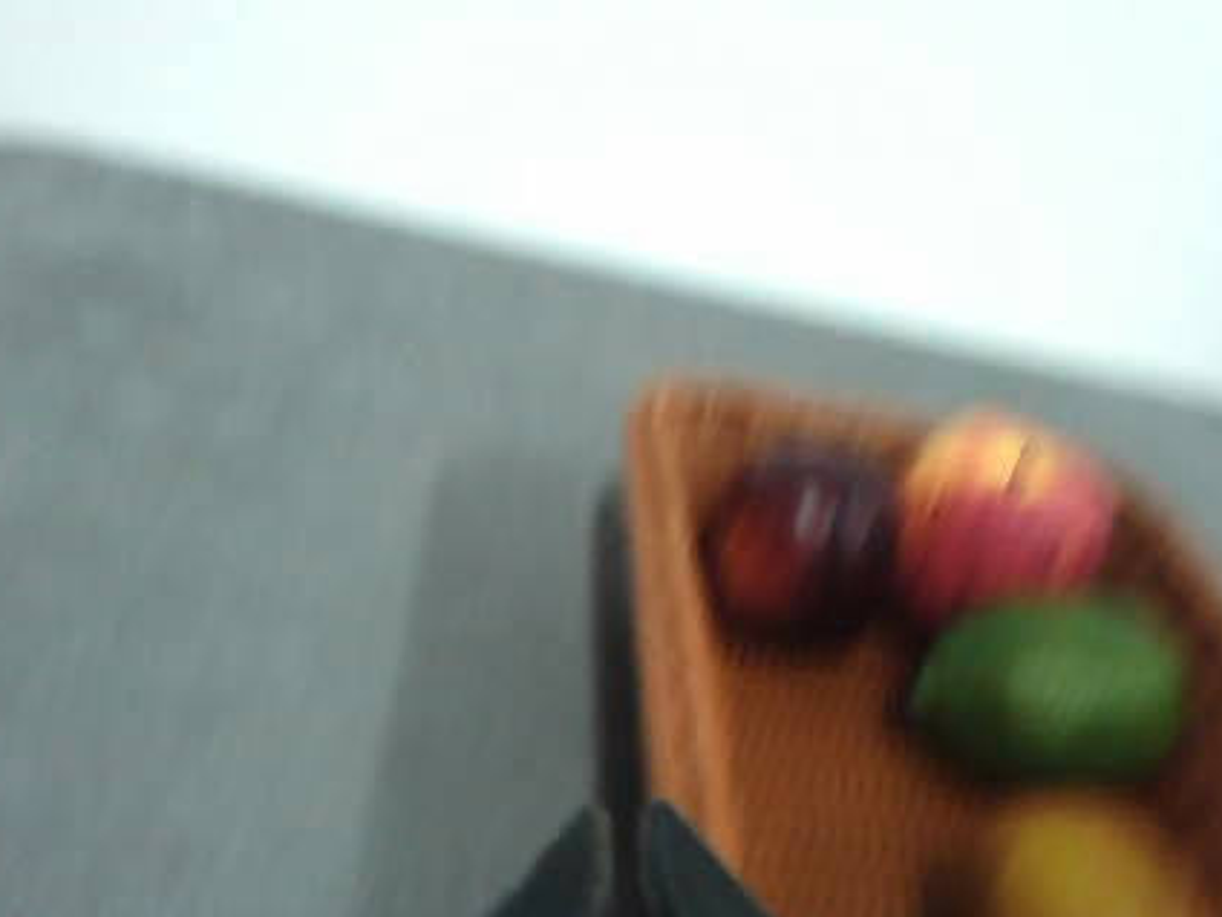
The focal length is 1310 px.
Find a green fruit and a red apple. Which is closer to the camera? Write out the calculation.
Green fruit: at (1044, 684), depth ≈ 36.2 cm
Red apple: at (1010, 514), depth ≈ 40.4 cm
Compare the depths: 36.2 < 40.4
Closer: green fruit
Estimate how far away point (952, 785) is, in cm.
38.7
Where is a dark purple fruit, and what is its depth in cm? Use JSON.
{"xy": [805, 543], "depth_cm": 39.4}
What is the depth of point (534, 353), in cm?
61.7
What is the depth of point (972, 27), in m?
0.677
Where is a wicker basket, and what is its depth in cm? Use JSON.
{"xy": [794, 803], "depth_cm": 36.3}
